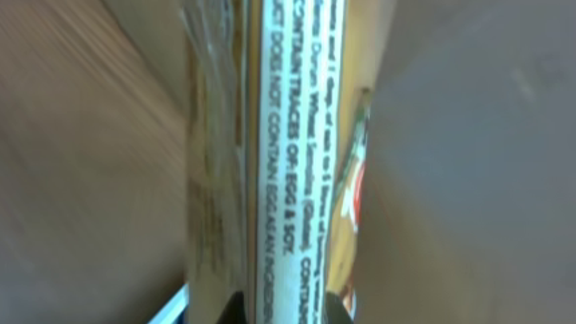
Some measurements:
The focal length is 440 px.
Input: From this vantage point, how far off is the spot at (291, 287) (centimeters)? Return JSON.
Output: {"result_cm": 6.0}
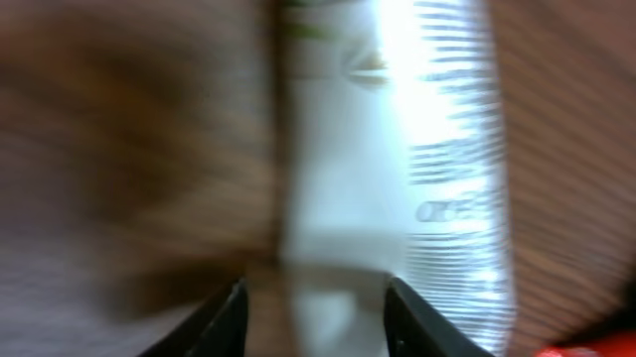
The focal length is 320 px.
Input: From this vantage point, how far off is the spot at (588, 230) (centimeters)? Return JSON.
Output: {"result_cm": 20.4}
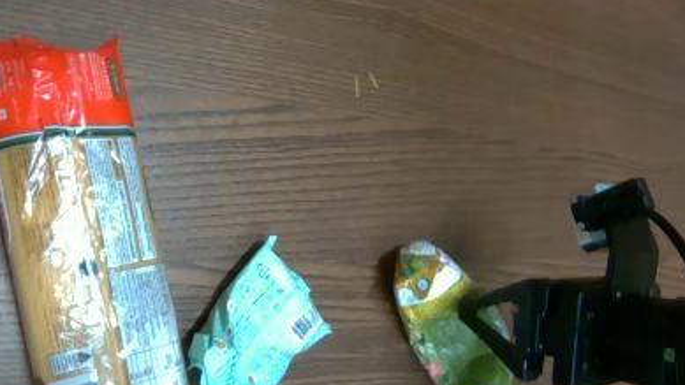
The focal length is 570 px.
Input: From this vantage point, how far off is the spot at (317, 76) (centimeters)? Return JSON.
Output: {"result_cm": 46.4}
